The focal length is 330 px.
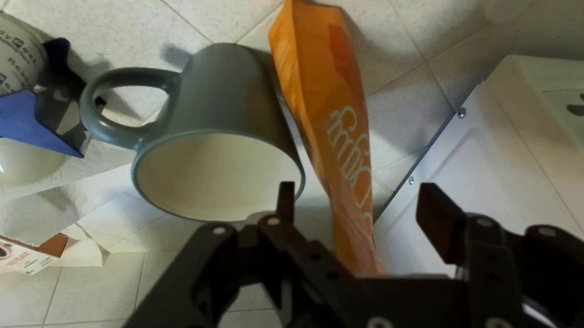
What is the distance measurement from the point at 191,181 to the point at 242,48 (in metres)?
0.099

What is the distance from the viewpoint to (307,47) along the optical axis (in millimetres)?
176

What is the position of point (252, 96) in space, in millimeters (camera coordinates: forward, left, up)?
(193, 24, 39)

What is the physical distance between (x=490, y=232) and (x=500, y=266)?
0.092 feet

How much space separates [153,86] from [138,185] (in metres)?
0.065

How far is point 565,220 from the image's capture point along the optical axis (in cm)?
19.0

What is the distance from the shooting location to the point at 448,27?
0.782 ft

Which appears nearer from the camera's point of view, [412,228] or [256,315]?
[412,228]

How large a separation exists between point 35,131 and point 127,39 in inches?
3.23

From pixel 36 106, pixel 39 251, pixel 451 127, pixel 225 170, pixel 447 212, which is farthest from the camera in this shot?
pixel 39 251

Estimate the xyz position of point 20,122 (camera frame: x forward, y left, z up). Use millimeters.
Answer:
(202, 165, 26)

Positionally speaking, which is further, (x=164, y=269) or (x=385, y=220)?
(x=164, y=269)

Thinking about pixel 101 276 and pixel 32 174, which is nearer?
pixel 32 174

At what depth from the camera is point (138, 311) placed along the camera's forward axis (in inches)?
3.16

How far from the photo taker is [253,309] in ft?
1.545

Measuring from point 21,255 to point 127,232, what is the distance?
4.73 inches

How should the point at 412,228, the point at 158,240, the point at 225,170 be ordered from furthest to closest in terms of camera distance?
the point at 158,240, the point at 412,228, the point at 225,170

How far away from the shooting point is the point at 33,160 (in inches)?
9.74

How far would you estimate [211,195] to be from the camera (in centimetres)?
23.6

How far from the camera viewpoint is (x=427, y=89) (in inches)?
11.22

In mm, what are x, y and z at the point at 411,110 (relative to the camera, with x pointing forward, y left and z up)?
(304, -107, 49)

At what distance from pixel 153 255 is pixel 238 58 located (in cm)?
38.7

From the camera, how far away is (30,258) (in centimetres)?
41.5
